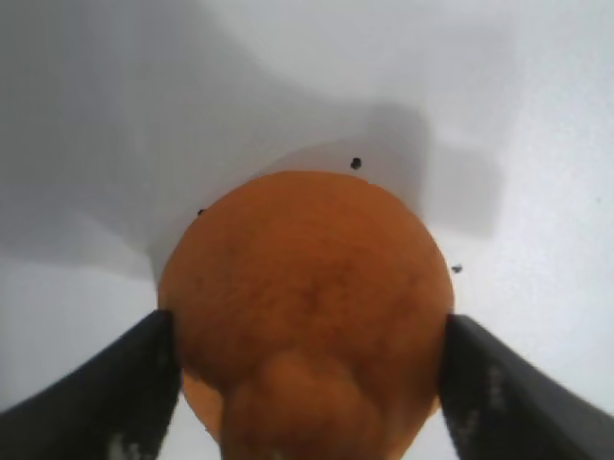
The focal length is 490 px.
**what depth is the spot at pixel (97, 257) at
1: 4.1 cm
2: 16.0 cm
3: 8.1 cm**
2

**How far into the scene is the spot at pixel (17, 239), counting from the camera?
1: 16.0 cm
2: 31.9 cm
3: 8.0 cm**
1

**What's the straight distance from the spot at pixel (86, 219) over to the spot at pixel (17, 239)?
1: 2.5 cm
2: 4.9 cm**
1

**Distance from camera: which is greater, the spot at pixel (82, 243) or the spot at pixel (259, 57)?
1: the spot at pixel (82, 243)
2: the spot at pixel (259, 57)**
1

**Work out how far the spot at pixel (86, 219) is from the camera's viewpoint.
1: 15.6 cm
2: 2.9 cm
3: 5.1 cm
4: 8.9 cm**
1

**Guess how far the spot at pixel (504, 33) is from the lens.
1: 13.1 cm
2: 26.4 cm
3: 6.5 cm**
1

